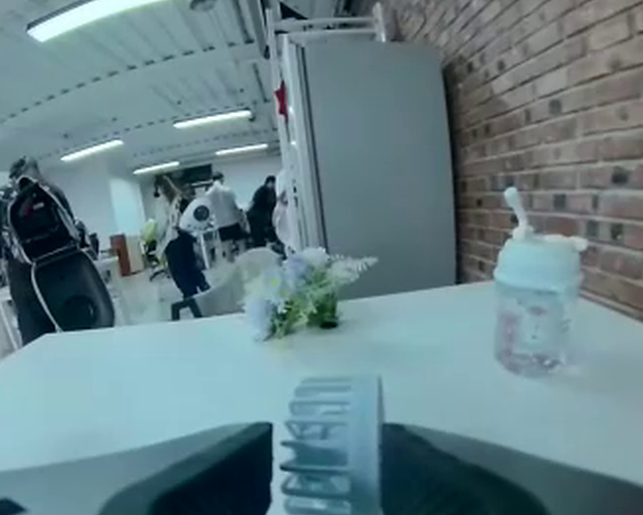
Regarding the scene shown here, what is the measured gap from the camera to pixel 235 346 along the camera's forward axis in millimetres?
471

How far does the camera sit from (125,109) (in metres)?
3.77

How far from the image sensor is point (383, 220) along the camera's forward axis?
3.336 ft

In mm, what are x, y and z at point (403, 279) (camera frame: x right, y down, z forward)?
(299, 78, 1059)

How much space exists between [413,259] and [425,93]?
0.60 metres

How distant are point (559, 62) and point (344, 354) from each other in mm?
819

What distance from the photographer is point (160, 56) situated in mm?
2869

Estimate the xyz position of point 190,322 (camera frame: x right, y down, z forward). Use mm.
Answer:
(-282, 137, 600)

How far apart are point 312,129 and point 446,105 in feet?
1.90

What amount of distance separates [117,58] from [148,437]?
397.6 cm

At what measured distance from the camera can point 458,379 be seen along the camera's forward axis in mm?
308

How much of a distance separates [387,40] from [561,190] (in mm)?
1284

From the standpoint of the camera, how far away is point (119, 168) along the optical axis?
4081 millimetres

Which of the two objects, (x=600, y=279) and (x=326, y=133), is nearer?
(x=600, y=279)

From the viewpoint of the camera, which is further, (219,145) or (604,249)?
(219,145)

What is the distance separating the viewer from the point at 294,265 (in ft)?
1.45

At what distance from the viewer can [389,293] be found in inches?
41.68

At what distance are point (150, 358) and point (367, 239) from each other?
76.2 cm

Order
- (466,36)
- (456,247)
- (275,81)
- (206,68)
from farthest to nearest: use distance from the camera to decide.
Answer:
(206,68) → (275,81) → (456,247) → (466,36)

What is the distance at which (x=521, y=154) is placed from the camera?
73.4 centimetres

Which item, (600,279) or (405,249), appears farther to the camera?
(405,249)

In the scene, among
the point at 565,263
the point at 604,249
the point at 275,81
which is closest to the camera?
the point at 565,263

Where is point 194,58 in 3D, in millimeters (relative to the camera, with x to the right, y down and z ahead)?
(-1497, -2362, 3035)
